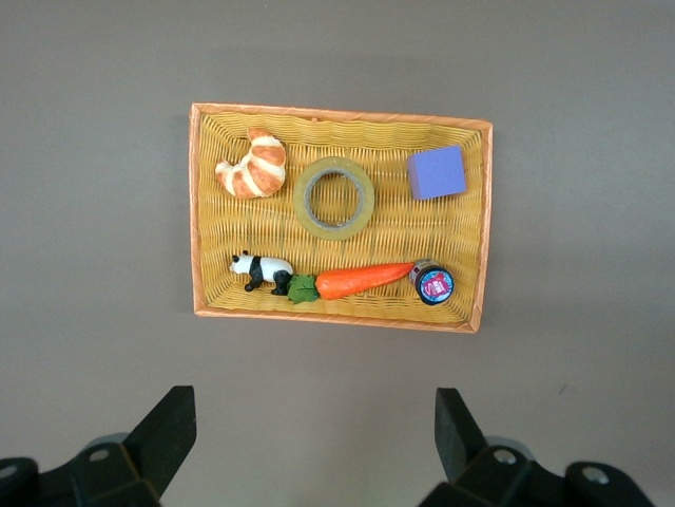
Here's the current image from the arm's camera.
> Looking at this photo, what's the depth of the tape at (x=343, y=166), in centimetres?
I'd say 54.6 cm.
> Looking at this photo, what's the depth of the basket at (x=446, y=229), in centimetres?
I'd say 59.8 cm.
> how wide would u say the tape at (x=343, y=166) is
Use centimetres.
10.9 cm
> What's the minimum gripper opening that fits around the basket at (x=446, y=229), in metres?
0.279 m, roughly.
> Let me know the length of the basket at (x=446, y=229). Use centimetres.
Roughly 39.8 cm at its longest.
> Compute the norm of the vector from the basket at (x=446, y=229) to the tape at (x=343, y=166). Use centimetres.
17.9 cm or so.
